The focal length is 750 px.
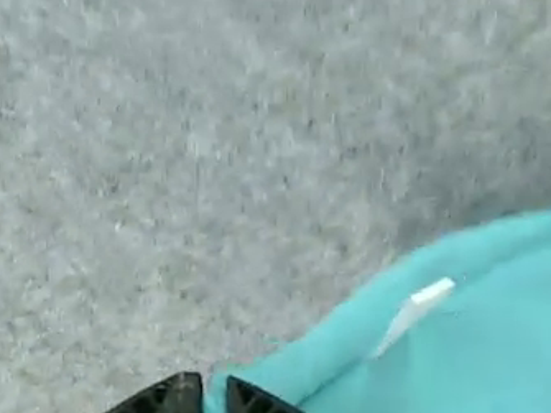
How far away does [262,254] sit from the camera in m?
0.22

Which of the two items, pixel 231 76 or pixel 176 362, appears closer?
pixel 231 76

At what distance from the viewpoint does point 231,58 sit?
0.21 m

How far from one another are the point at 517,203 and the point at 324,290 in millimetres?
61

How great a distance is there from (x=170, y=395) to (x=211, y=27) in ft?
0.39

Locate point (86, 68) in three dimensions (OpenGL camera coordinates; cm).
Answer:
(-5.2, 3.8, -20.8)

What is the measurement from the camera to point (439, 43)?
8.22 inches

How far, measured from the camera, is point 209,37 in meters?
0.21

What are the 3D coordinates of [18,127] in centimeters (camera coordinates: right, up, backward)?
(-7.3, 2.2, -21.1)

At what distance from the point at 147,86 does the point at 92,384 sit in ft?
0.31

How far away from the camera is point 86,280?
22.4 cm

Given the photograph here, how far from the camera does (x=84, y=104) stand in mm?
210

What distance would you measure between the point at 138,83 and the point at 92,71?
0.51 inches

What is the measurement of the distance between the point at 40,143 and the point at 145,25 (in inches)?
1.77

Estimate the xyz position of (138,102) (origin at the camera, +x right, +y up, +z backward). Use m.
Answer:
(-0.038, 0.029, -0.210)

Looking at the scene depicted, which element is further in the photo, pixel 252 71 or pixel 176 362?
pixel 176 362

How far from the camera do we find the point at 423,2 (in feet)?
0.68

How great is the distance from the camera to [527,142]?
21.6 cm

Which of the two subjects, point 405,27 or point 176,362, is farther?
point 176,362

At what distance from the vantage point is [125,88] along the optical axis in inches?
8.23

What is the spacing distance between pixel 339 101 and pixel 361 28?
0.02m
